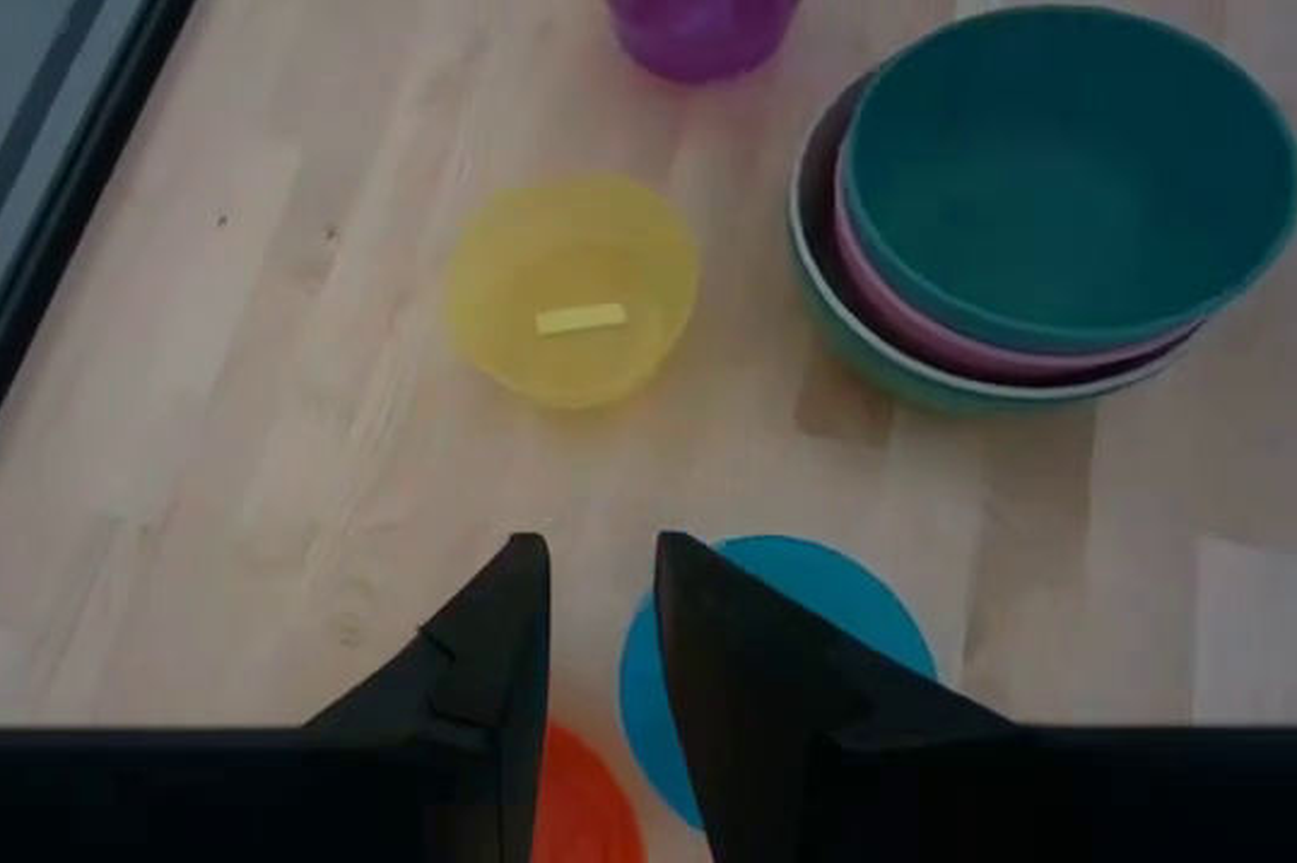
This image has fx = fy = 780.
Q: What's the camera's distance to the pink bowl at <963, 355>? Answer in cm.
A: Roughly 29.1 cm from the viewpoint.
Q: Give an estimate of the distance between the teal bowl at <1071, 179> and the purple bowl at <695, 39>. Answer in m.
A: Around 0.198 m.
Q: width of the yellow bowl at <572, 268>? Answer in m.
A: The yellow bowl at <572, 268>: about 0.116 m.
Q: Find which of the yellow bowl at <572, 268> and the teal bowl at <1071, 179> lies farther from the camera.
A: That would be the yellow bowl.
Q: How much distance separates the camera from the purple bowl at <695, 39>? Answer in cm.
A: 41.7 cm from the camera.
